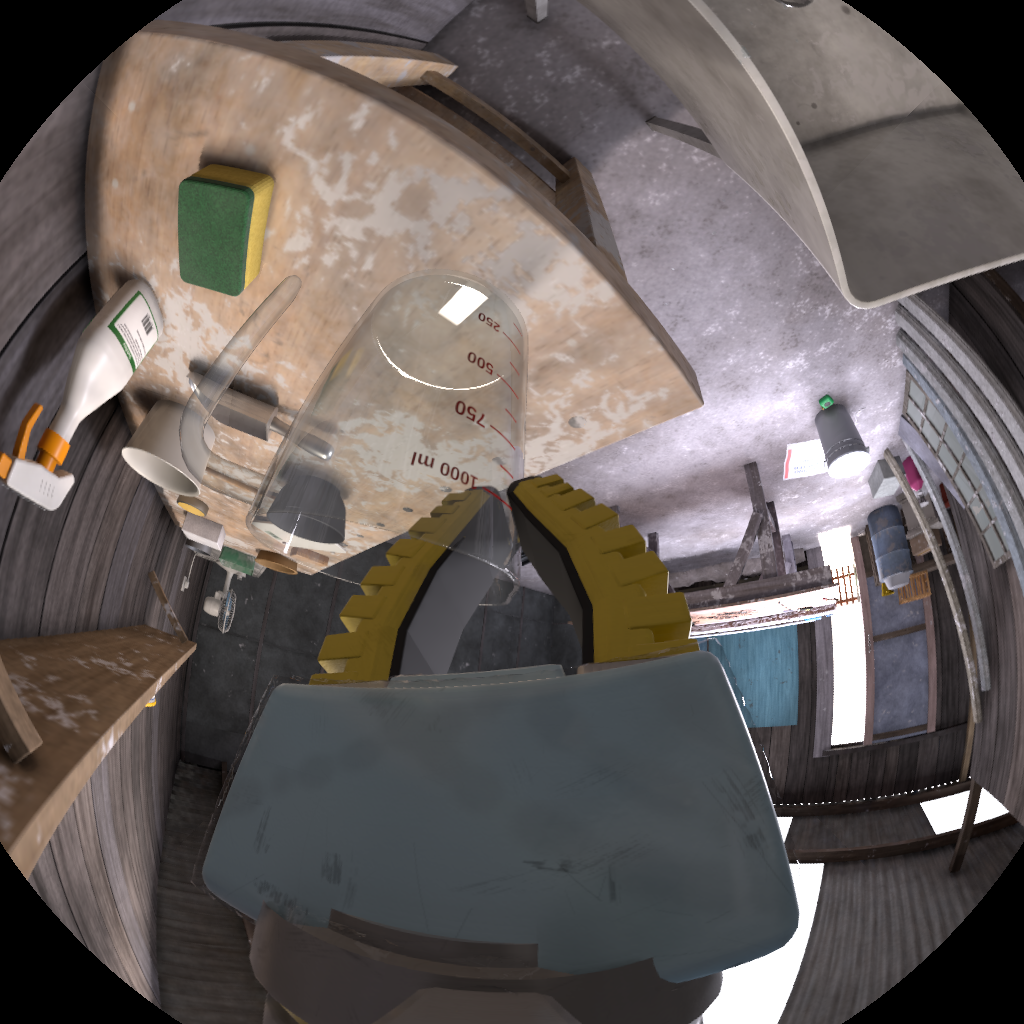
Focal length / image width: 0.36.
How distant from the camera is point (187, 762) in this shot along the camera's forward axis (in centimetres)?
170.6

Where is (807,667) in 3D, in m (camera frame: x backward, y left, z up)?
(-2.501, -2.843, -1.496)

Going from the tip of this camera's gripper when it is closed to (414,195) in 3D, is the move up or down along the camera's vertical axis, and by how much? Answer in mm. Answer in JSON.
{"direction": "up", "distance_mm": 198}

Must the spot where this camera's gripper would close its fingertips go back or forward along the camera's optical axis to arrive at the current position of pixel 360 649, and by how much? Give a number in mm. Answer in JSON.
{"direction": "back", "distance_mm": 66}

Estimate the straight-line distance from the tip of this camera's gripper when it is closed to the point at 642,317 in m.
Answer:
0.208

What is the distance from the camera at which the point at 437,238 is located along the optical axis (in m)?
0.192

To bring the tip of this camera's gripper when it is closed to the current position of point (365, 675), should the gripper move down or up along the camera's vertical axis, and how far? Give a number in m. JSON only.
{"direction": "down", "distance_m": 0.032}

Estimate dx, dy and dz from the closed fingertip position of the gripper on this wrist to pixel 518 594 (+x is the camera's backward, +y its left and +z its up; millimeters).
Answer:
(-4693, -88, -1102)

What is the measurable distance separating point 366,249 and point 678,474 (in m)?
2.116

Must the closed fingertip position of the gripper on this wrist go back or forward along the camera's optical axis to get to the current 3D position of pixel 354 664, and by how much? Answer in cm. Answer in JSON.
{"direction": "back", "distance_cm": 6.9}

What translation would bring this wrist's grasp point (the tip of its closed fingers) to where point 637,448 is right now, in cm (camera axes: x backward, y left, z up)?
(-169.7, -66.1, 33.7)

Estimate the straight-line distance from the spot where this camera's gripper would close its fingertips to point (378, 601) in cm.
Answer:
6.5

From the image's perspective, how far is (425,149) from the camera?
0.132 meters

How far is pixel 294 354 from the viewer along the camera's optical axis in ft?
0.952

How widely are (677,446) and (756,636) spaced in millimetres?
2616

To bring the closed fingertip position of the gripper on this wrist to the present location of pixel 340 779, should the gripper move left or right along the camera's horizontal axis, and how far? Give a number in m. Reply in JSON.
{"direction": "left", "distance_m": 0.023}

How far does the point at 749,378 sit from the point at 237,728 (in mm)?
4251

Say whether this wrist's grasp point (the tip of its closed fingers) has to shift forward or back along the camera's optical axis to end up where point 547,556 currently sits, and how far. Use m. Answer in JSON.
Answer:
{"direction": "back", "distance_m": 0.034}

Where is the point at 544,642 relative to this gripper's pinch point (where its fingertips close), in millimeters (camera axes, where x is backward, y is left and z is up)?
(-4801, -459, -1836)

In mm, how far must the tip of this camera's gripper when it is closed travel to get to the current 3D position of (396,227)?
208
